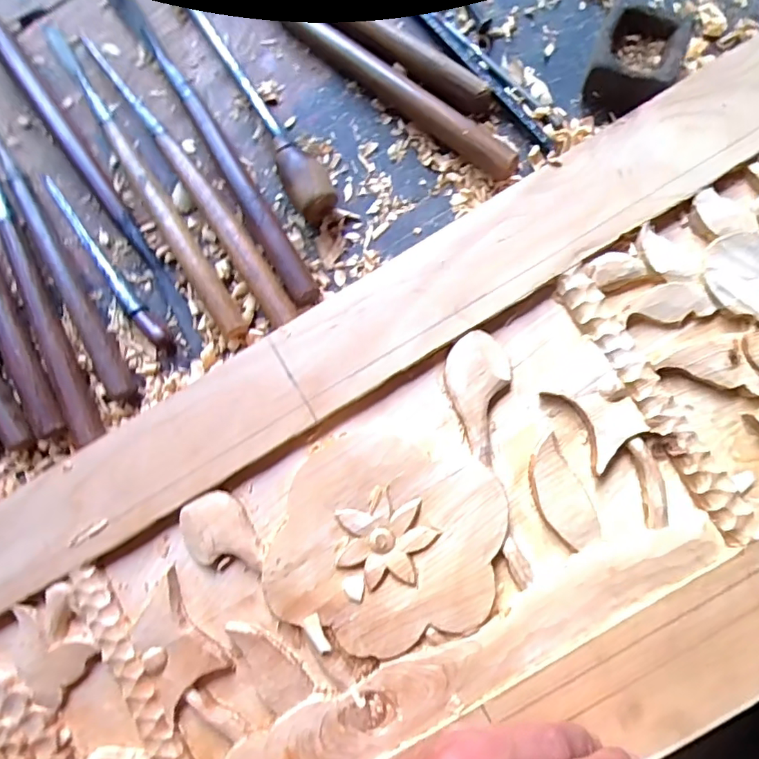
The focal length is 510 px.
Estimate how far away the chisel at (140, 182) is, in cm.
32.2
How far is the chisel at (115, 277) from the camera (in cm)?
32.5
